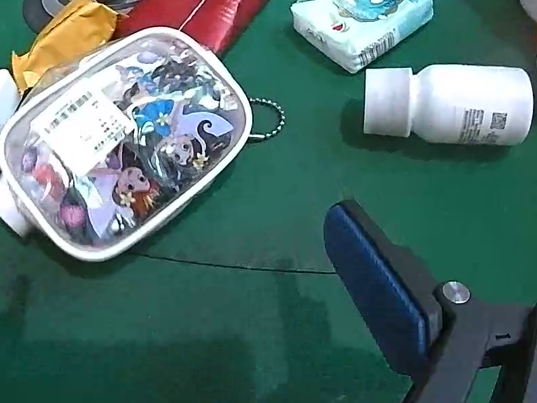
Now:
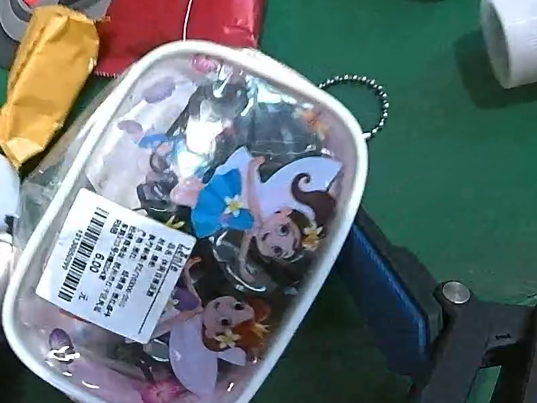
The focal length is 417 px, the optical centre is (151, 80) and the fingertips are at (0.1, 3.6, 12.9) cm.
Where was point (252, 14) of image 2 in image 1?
[219, 44]
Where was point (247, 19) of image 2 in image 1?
[215, 45]
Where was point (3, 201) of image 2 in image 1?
[3, 109]
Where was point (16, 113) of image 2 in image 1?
[38, 54]
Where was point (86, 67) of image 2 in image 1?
[98, 43]
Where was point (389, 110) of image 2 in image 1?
[283, 126]
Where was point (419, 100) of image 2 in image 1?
[304, 127]
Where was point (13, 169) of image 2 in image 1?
[19, 93]
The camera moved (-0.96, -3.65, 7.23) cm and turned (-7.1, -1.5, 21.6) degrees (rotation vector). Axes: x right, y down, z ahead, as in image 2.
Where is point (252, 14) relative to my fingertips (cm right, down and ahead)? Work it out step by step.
Same point in image 1: (219, 44)
Lens distortion: small
Without the rotation = (219, 44) rotated by (7.1, 1.5, -21.6) degrees = (203, -33)
Shift in x = 203 - 252 = -49 px
Pixels from centre = 203 - 151 = 52 px
Depth = (focal length * move right - pixels from centre * move ahead) / shift = (417 * (-0.96) - 52 * 7.23) / (-49) = (-400.32 - 375.96) / (-49) = -776.28 / (-49) = 15.8 cm
Right of the camera = (x - centre x) * depth / focal length = (252 - 151) * 15.8 / 417 = 3.8 cm
Down from the camera = (y - centre y) * depth / focal length = (14 - 80) * 15.8 / 417 = -2.5 cm
Offset = (right, down, depth) - fingertips = (3.8, -2.5, 15.8) - (0.1, 3.6, 12.9) = (3.7, -6.1, 2.9) cm
Between the fingers? no
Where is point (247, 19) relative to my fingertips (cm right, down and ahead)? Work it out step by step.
Same point in image 1: (215, 45)
Lens distortion: small
Without the rotation = (215, 45) rotated by (7.1, 1.5, -21.6) degrees = (200, -31)
Shift in y = -31 - 19 = -50 px
Pixels from centre = -31 - 80 = -111 px
Depth = (focal length * move down - pixels from centre * move ahead) / shift = (417 * (-3.65) - (-111) * 7.23) / (-50) = (-1522.05 - (-802.53)) / (-50) = -719.52 / (-50) = 14.4 cm
Right of the camera ~ 3.4 cm
Down from the camera ~ -2.2 cm
Offset = (right, down, depth) - fingertips = (3.4, -2.2, 14.4) - (0.1, 3.6, 12.9) = (3.3, -5.8, 1.5) cm
Between the fingers? no
